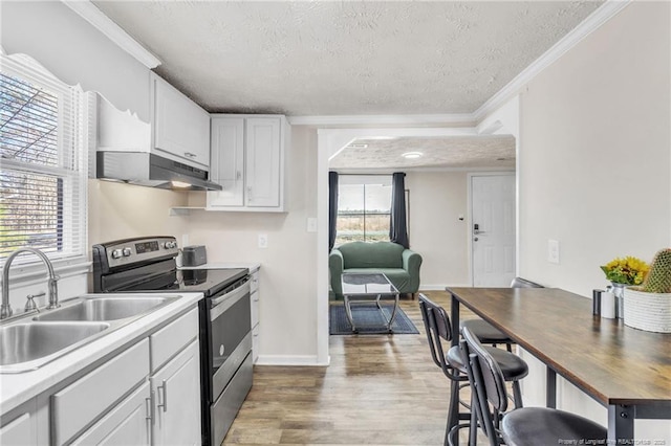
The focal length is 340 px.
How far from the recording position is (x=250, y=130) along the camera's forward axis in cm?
281

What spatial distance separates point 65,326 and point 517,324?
5.53ft

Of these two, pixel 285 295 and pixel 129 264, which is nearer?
pixel 129 264

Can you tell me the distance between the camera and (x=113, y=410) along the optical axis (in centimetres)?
112

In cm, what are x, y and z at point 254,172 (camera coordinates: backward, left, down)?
(-281, 68, -42)

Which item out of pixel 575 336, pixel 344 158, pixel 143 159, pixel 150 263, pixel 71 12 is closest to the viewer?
pixel 575 336

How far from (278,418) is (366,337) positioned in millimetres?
1686

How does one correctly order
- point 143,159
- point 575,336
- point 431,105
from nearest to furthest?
point 575,336, point 143,159, point 431,105

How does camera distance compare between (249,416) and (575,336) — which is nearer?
(575,336)

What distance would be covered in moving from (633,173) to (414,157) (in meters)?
3.60

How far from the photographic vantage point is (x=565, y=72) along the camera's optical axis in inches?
71.2

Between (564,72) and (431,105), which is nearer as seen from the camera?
(564,72)

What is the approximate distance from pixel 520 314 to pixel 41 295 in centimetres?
200

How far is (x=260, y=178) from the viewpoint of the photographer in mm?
2807

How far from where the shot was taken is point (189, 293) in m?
1.78

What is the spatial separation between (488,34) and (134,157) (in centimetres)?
189

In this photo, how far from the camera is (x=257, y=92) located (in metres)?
2.46

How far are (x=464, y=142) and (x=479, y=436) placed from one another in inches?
119

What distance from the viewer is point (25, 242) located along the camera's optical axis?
1498 millimetres

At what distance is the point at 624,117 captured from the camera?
4.69ft

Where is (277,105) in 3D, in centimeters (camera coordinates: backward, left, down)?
(-273, 47, -96)

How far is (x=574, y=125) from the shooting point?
175cm

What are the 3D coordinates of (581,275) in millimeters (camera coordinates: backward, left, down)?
(-1692, -1233, 266)
